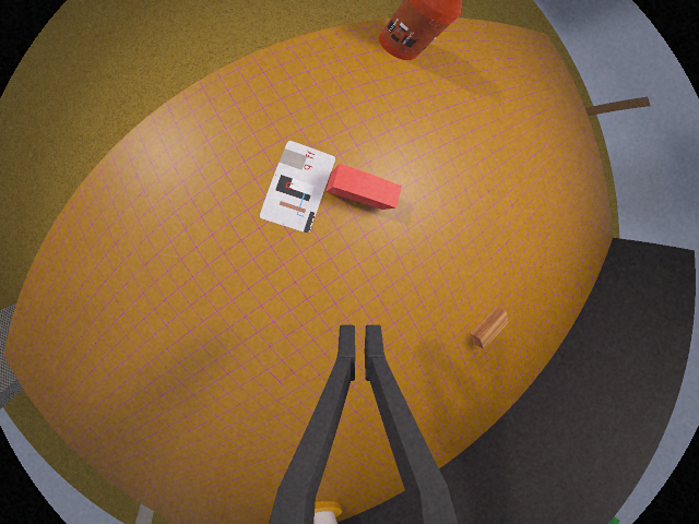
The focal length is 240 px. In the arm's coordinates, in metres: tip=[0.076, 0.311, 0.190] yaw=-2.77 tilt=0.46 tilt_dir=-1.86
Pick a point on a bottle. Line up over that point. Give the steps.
Bottle: at (417, 25)
Where the gripper would land: (318, 280)
Error right in the picture ≈ 0.094 m
Error up in the picture ≈ 0.294 m
Picture right, in the arm's axes = (cos(yaw), sin(yaw)) = (cos(-2.77), sin(-2.77)) = (-0.932, -0.363)
Picture up, in the arm's axes = (-sin(yaw), cos(yaw)) = (0.363, -0.932)
Move = error right × picture right + error up × picture up = 0.094 × (-0.932, -0.363) + 0.294 × (0.363, -0.932) = (0.019, -0.308) m
Goal = tip + move = (0.076, 0.311) + (0.019, -0.308) = (0.095, 0.003) m
Distance to move = √(0.019² + (-0.308)²) = 0.309 m
Lined up before moving (within 0.02 m)? 0.309 ≥ 0.02, so no
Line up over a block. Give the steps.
Block: at (364, 188)
Where the gripper would land: (318, 280)
Error right in the picture ≈ 0.039 m
Error up in the picture ≈ 0.093 m
Picture right, in the arm's axes = (cos(yaw), sin(yaw)) = (cos(-2.77), sin(-2.77)) = (-0.932, -0.363)
Picture up, in the arm's axes = (-sin(yaw), cos(yaw)) = (0.363, -0.932)
Move = error right × picture right + error up × picture up = 0.039 × (-0.932, -0.363) + 0.093 × (0.363, -0.932) = (-0.003, -0.101) m
Goal = tip + move = (0.076, 0.311) + (-0.003, -0.101) = (0.073, 0.210) m
Distance to move = √((-0.003)² + (-0.101)²) = 0.101 m
Lined up before moving (within 0.02 m)? 0.101 ≥ 0.02, so no
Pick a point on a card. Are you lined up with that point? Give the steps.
Card: at (297, 187)
Where the gripper would land: (318, 280)
Error right in the picture ≈ -0.021 m
Error up in the picture ≈ 0.098 m
Picture right, in the arm's axes = (cos(yaw), sin(yaw)) = (cos(-2.77), sin(-2.77)) = (-0.932, -0.363)
Picture up, in the arm's axes = (-sin(yaw), cos(yaw)) = (0.363, -0.932)
Move = error right × picture right + error up × picture up = -0.021 × (-0.932, -0.363) + 0.098 × (0.363, -0.932) = (0.055, -0.084) m
Goal = tip + move = (0.076, 0.311) + (0.055, -0.084) = (0.131, 0.227) m
Distance to move = √(0.055² + (-0.084)²) = 0.100 m
Lined up (within 0.02 m)? 0.100 ≥ 0.02, so no
